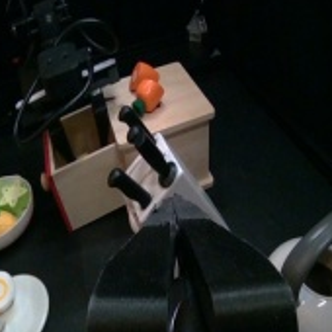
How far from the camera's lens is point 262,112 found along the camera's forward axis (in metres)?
0.711

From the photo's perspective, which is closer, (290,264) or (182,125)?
(290,264)

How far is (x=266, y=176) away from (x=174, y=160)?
0.268 meters

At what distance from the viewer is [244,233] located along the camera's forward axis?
479 millimetres

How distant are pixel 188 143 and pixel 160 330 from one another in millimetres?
454

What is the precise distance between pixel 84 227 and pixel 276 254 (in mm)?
304

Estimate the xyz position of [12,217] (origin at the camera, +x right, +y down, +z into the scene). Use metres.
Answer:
(-0.254, 0.064, 0.500)

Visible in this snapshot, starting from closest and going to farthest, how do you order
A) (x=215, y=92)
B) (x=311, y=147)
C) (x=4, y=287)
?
(x=4, y=287) < (x=311, y=147) < (x=215, y=92)

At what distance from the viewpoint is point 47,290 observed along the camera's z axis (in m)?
0.435

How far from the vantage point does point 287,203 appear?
513 mm

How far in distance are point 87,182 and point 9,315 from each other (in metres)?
0.173

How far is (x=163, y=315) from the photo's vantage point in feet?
0.235

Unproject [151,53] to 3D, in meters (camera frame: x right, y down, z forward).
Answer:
(-0.048, -0.275, 1.007)

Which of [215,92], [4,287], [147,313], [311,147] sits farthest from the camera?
[215,92]

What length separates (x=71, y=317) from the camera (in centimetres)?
40.5

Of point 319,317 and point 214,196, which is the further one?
point 214,196

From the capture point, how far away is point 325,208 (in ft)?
1.646

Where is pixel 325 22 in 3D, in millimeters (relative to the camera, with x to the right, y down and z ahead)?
(270, -183, 525)

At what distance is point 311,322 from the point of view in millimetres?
320

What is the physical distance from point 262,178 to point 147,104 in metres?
0.233

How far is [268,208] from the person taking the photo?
20.12 inches

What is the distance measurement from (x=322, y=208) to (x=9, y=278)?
1.597 ft

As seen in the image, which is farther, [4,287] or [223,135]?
[223,135]
